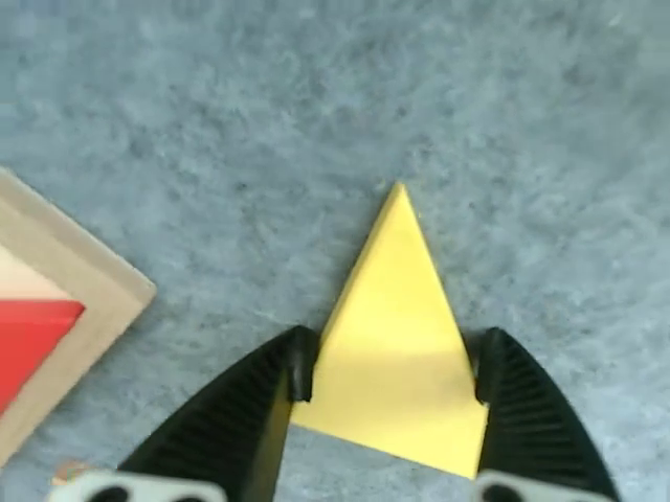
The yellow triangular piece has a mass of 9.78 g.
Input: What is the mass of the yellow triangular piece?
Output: The yellow triangular piece has a mass of 9.78 g.
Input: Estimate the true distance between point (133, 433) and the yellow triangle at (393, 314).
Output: 9.2 centimetres
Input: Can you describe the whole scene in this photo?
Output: A black gripper is positioned around a yellow triangular piece on a mottled blue-grey surface. At the left edge, part of a light wooden frame with a red piece inside is visible.
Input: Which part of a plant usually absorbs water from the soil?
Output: The roots
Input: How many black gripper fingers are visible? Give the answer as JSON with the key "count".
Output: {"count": 2}
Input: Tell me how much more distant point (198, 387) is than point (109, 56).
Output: 3.8 centimetres
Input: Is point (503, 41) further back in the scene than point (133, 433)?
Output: No
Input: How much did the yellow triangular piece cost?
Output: The photo can't tell.
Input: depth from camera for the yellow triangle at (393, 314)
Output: 10.5 centimetres
